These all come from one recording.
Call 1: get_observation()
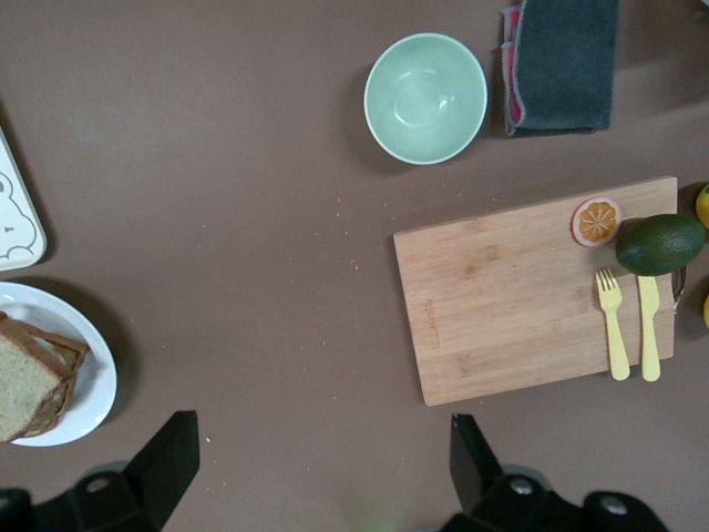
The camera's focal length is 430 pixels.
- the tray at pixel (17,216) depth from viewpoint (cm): 49
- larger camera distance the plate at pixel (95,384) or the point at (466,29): plate at pixel (95,384)
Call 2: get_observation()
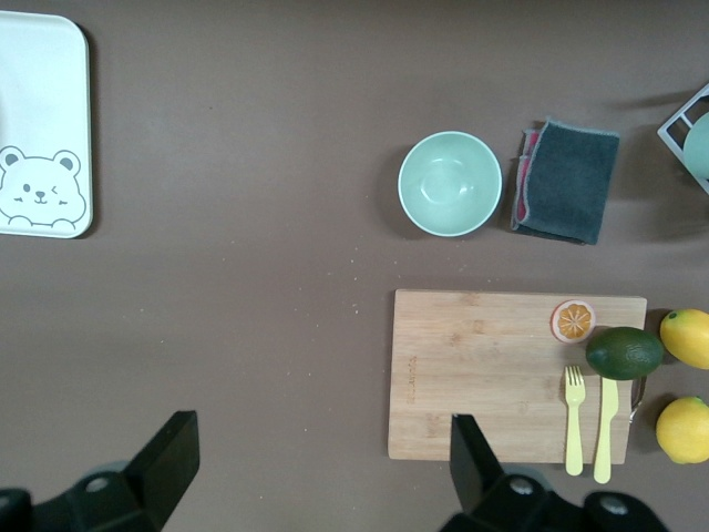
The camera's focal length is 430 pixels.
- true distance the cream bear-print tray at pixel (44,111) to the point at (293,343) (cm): 43
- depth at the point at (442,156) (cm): 52
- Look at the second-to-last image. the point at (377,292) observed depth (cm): 53
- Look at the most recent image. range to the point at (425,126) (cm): 54
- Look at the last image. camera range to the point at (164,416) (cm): 60
